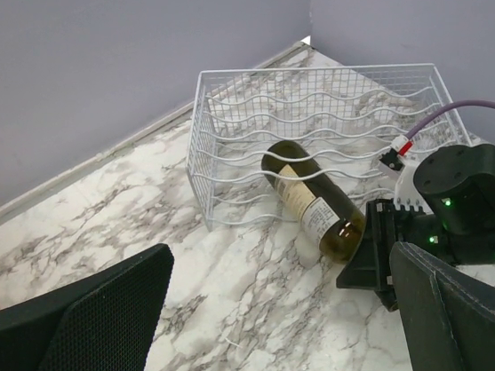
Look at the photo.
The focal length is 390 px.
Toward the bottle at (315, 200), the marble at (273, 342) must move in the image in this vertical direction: up.
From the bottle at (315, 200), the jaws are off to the left as seen in the photo.
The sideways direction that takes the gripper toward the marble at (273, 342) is left.
